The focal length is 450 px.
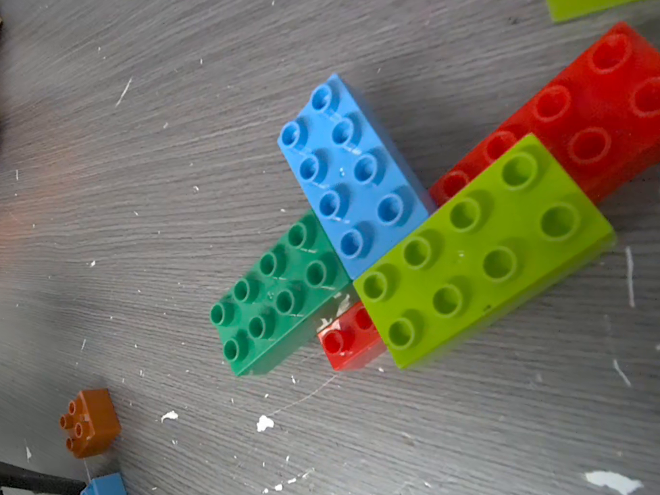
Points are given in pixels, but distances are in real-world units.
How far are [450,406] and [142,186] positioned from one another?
0.777 feet

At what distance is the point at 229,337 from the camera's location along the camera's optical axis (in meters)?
0.184

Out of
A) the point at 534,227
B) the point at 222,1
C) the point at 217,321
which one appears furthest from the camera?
the point at 222,1

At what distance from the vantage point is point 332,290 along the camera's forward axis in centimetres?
16.1

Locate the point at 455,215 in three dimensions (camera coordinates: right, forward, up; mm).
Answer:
(35, 137, 8)

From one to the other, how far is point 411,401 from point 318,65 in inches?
5.89

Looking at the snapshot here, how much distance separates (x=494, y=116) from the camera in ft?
0.580

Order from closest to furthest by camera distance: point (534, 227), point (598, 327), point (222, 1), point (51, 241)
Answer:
point (534, 227)
point (598, 327)
point (222, 1)
point (51, 241)

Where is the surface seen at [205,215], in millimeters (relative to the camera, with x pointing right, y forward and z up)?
(-74, 260, 16)

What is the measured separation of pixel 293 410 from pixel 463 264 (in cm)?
11.3

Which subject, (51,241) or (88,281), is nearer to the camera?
(88,281)

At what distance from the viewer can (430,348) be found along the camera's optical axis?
0.447ft

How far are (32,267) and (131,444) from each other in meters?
0.217

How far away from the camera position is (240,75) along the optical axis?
25.8 cm

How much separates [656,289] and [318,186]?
0.106 metres

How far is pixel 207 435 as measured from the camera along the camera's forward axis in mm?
238

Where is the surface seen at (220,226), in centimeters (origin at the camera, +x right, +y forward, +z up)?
(-6.3, 25.3, 1.0)

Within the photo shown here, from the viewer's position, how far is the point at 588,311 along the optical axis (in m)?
0.151

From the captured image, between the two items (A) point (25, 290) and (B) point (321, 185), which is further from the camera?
(A) point (25, 290)

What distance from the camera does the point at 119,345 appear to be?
0.977 ft

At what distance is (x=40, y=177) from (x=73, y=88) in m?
0.084

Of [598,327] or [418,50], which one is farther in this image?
[418,50]

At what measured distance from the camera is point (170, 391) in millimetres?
260
